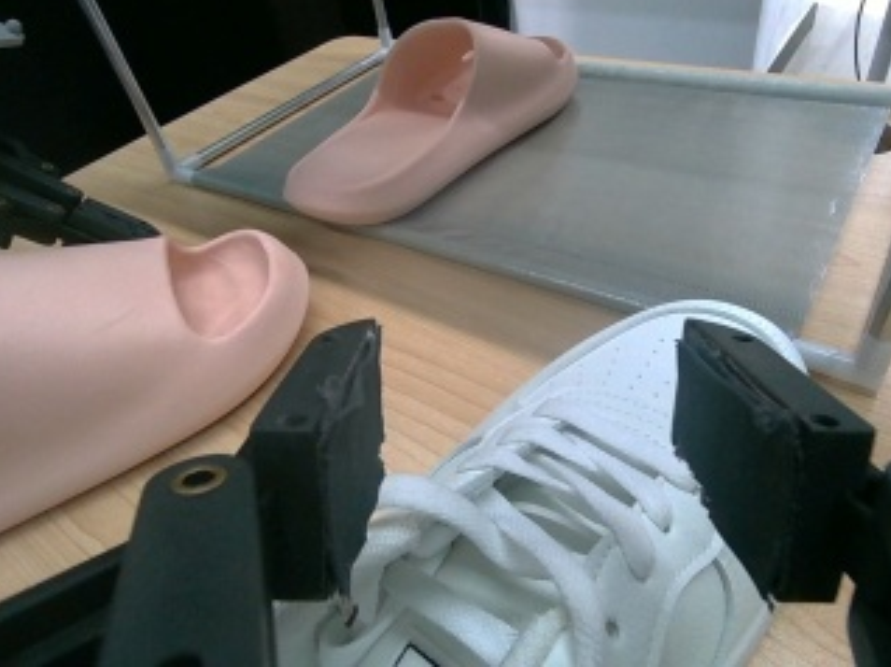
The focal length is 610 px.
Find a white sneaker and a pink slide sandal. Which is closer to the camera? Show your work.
White sneaker: pixel (547, 559), depth ≈ 11.4 cm
Pink slide sandal: pixel (135, 334), depth ≈ 24.6 cm
Comparison: 11.4 < 24.6
Answer: white sneaker
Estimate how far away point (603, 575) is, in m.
0.116
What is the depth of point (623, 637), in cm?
11.1
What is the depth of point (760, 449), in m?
0.076
